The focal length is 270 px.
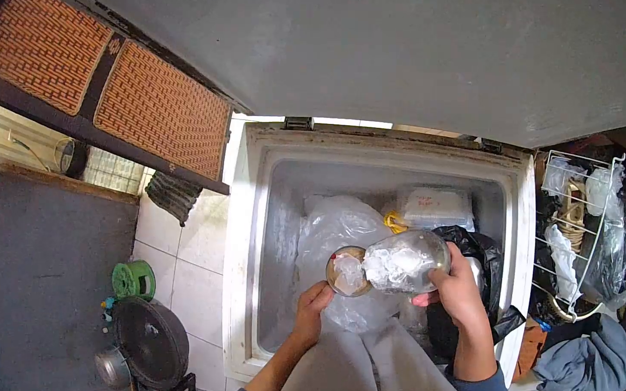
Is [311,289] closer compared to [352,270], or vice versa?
[352,270]

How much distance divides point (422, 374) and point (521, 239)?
294 millimetres

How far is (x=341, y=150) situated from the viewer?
428 mm

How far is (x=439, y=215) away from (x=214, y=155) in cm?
102.5

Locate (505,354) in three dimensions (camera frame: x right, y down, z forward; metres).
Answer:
(0.338, 0.284, 0.314)

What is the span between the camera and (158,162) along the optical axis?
77.7 centimetres

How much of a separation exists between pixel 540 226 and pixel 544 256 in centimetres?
6.5

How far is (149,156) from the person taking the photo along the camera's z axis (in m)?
0.742

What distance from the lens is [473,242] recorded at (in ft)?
1.305

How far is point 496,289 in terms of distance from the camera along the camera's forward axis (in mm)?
350

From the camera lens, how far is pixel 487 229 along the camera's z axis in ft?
1.463

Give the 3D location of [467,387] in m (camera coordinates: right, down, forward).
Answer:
(0.198, 0.256, 0.235)

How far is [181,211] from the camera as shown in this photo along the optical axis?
135.0 centimetres

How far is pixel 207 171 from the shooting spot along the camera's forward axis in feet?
3.699

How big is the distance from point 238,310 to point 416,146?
0.404 m

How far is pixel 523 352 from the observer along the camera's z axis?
20.31 inches

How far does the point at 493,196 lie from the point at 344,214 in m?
0.318

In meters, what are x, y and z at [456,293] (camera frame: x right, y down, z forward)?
(0.166, 0.114, 0.261)

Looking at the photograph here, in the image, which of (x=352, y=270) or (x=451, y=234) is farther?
(x=451, y=234)

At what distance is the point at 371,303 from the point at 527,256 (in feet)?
1.078
